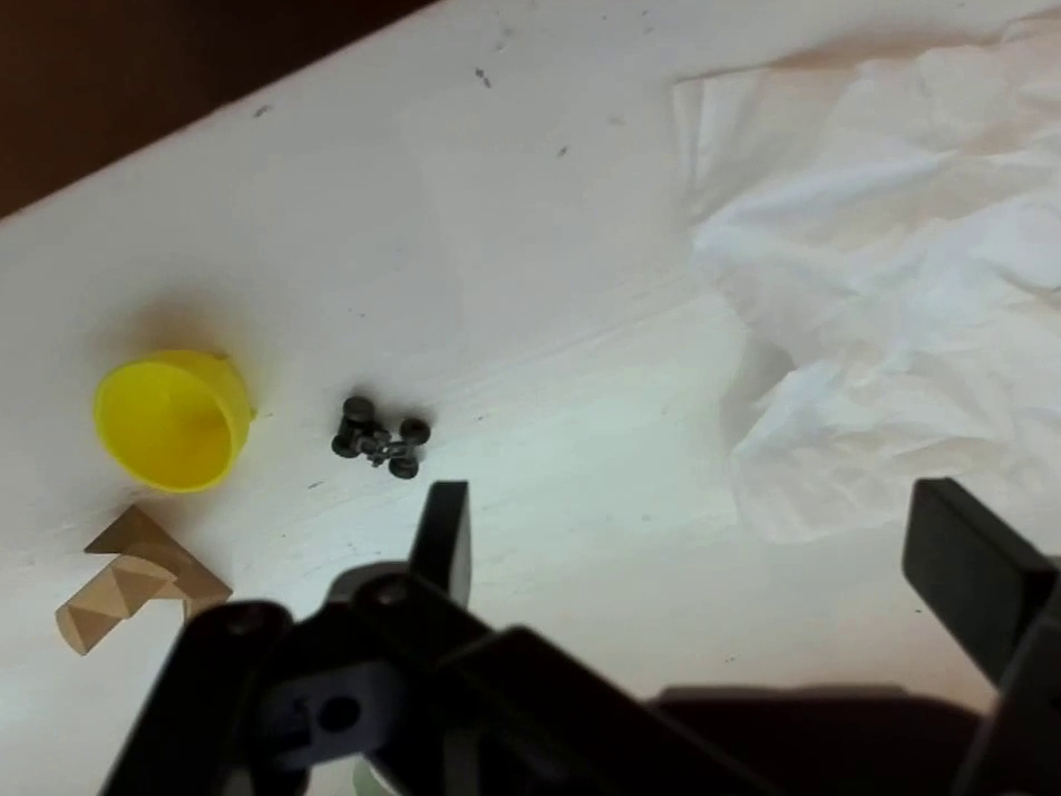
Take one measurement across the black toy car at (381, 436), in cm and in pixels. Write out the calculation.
Real size ≈ 3.8 cm
Edge pixels: (340, 421), (422, 451)
Apparent size = √((422 − 340)² + (451 − 421)²) = 87 px
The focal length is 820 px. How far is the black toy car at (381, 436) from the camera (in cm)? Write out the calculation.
Depth = focal length × real size / apparent size = 820 × 3.8 / 87 = 35.8 cm
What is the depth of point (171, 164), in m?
0.32
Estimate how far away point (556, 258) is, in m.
0.32
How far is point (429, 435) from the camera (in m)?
0.35
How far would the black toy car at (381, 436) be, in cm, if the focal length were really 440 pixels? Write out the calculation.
Depth = focal length × real size / apparent size = 440 × 3.8 / 87 = 19.2 cm
